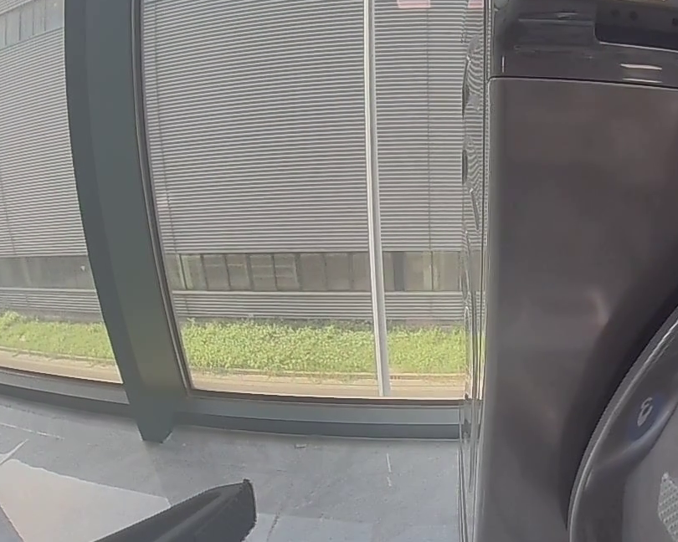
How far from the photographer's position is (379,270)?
888 mm

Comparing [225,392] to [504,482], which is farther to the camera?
[225,392]

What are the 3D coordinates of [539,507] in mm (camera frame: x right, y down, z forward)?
(131, 167, 257)

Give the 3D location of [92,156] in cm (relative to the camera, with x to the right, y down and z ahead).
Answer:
(-48.3, -21.5, 80.5)

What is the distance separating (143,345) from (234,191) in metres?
0.396

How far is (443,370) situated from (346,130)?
548mm

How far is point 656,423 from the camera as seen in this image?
0.620ft

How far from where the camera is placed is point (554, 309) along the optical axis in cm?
21.2

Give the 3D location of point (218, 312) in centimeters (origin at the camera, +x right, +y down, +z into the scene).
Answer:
(-28.1, 9.5, 102.0)

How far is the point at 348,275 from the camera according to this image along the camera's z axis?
915mm

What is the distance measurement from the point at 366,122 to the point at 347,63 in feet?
0.389

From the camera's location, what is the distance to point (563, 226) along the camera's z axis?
7.77 inches

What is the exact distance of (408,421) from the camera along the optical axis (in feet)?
3.039

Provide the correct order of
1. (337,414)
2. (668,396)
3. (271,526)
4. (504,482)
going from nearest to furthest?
1. (668,396)
2. (504,482)
3. (271,526)
4. (337,414)

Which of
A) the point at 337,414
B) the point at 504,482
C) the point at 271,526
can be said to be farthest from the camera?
the point at 337,414

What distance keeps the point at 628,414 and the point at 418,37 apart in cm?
74.2

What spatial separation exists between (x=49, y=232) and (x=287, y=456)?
0.809m

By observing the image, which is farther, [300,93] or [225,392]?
[225,392]

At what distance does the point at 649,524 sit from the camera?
0.700 ft

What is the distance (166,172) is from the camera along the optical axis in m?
0.940

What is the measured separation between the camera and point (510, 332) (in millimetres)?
223

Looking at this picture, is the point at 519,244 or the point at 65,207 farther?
the point at 65,207

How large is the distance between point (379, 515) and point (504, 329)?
0.658m
